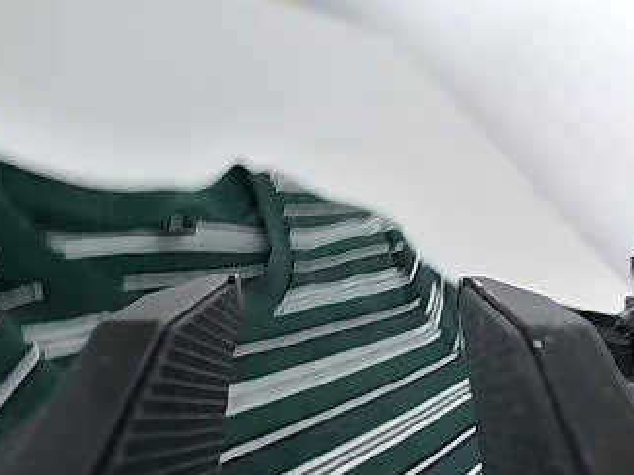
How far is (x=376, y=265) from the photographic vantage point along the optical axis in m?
0.34

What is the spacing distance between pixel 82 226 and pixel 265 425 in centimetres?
10.0

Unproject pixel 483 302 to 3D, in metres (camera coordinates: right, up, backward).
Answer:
(0.024, -0.009, -0.082)

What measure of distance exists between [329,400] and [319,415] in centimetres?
1.1

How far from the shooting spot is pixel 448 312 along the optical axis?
351 mm

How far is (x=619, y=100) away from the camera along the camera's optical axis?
824 mm

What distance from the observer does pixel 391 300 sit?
0.33 metres

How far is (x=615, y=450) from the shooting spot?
2.14 inches

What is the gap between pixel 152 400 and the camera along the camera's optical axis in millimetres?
66

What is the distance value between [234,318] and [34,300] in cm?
12.2

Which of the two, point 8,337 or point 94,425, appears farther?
point 8,337

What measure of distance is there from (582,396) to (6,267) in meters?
0.19

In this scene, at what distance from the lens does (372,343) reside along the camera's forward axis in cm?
29.2

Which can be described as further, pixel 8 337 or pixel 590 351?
pixel 8 337

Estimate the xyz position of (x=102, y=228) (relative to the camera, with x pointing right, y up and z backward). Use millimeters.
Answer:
(-82, 3, -234)

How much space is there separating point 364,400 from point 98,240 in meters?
0.13

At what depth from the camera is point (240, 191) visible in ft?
1.01

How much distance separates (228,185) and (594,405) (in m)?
0.26

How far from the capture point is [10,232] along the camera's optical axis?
0.20 meters

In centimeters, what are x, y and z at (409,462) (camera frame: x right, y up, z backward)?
(4.0, -9.7, -24.7)
